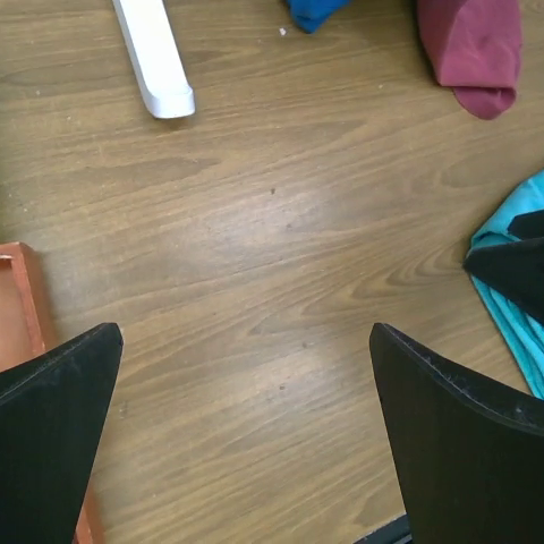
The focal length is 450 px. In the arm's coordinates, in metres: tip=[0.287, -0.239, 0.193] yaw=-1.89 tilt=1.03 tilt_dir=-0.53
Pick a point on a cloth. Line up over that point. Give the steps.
Cloth: pixel (470, 36)
Where the gripper would land: (173, 331)
Offset right in the image ≈ 0.258 m
Offset up in the image ≈ 0.268 m
Image right, in the arm's axes = (cos(yaw), sin(yaw)) = (cos(-1.89), sin(-1.89)) = (-0.314, -0.949)
Image up, in the arm's axes = (-sin(yaw), cos(yaw)) = (0.949, -0.314)
Move = offset right × image right + offset up × image up = 0.258 × (-0.314, -0.949) + 0.268 × (0.949, -0.314) = (0.173, -0.329) m
New position = tip + move = (0.287, -0.239) + (0.173, -0.329) = (0.460, -0.568) m
Length of the move = √(0.173² + (-0.329)²) = 0.372 m
Lined up before the move (within 0.02 m)? 0.372 ≥ 0.02, so no
